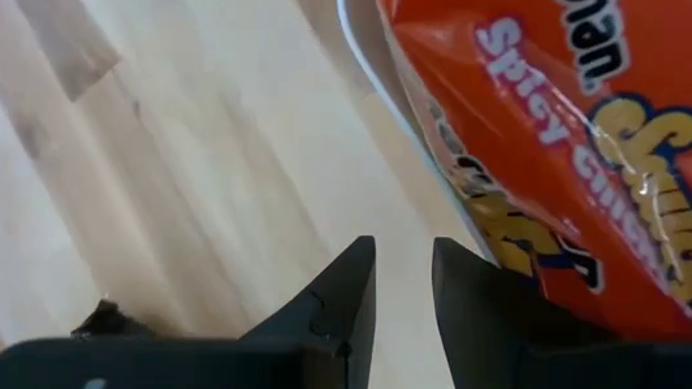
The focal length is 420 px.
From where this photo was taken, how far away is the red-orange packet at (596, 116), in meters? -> 0.057 meters.
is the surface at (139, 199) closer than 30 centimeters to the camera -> Yep.
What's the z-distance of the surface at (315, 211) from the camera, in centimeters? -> 17.9 centimeters.
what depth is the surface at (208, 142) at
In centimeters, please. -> 18.9 centimeters.
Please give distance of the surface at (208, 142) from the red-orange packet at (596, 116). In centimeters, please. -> 16.3 centimeters.
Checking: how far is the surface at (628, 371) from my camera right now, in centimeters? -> 3.9 centimeters.
